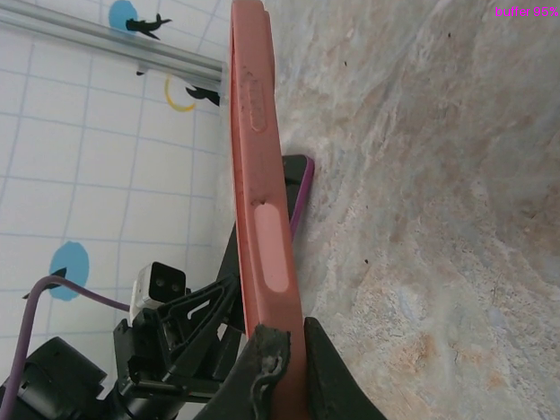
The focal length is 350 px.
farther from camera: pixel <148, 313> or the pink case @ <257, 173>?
pixel <148, 313>

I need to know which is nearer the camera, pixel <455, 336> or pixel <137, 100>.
pixel <455, 336>

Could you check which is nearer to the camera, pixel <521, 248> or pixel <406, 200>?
pixel <521, 248>

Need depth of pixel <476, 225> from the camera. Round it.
15 cm

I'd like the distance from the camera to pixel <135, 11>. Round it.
54 cm

